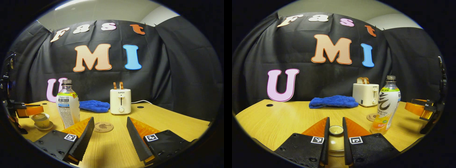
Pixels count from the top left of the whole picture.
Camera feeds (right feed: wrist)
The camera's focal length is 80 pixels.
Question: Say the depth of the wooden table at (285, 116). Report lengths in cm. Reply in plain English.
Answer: Looks like 22.4 cm.

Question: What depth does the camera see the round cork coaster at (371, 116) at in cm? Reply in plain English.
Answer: Around 28.7 cm.

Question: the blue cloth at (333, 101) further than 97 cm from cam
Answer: no

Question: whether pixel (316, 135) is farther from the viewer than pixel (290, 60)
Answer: no

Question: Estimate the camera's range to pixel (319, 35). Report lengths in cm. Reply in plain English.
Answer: It's about 52.1 cm away.

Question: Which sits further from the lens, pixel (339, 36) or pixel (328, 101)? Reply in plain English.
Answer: Looks like pixel (339, 36).

